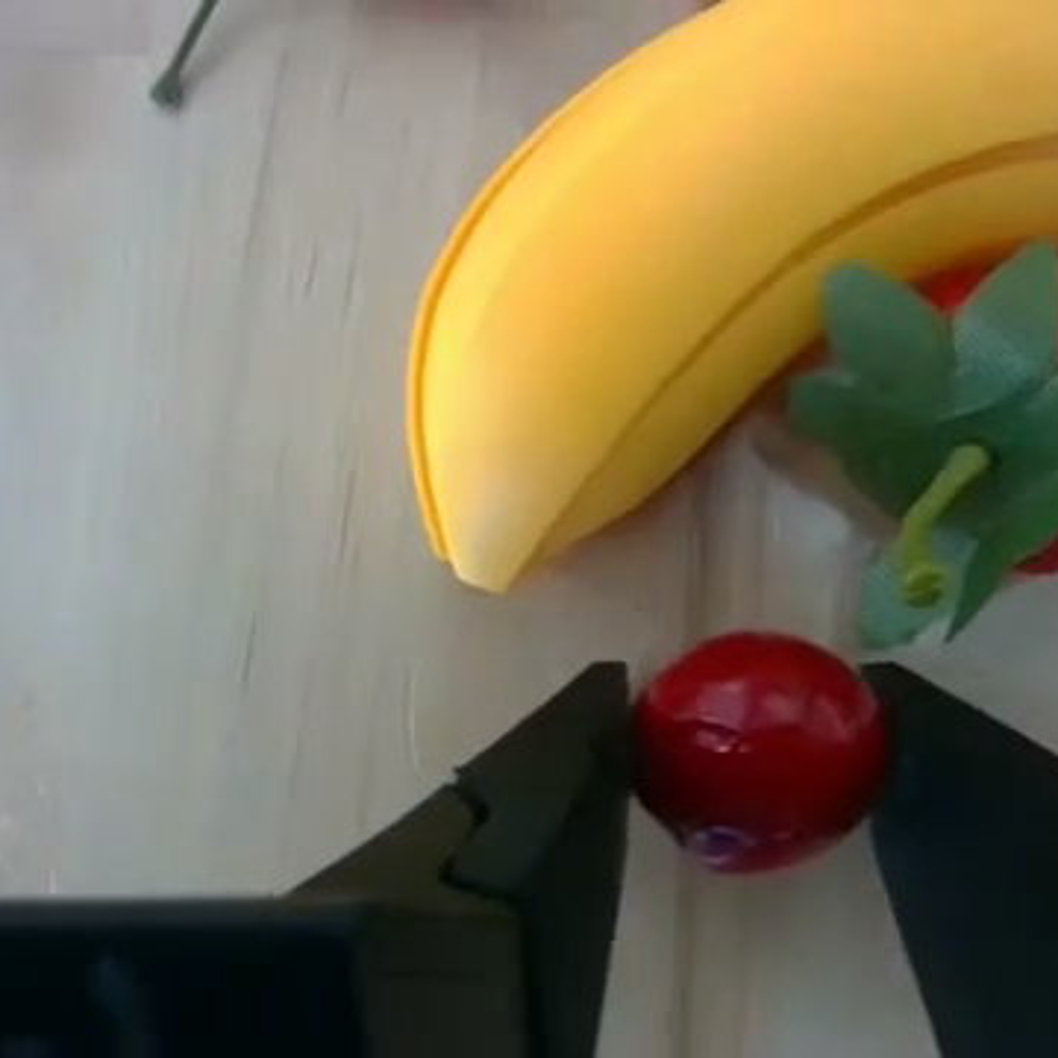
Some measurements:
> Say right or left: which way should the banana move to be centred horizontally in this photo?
left
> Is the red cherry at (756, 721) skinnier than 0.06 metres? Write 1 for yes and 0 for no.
1
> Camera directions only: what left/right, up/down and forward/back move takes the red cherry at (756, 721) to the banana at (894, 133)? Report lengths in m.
right by 0.012 metres, up by 0.055 metres, back by 0.003 metres
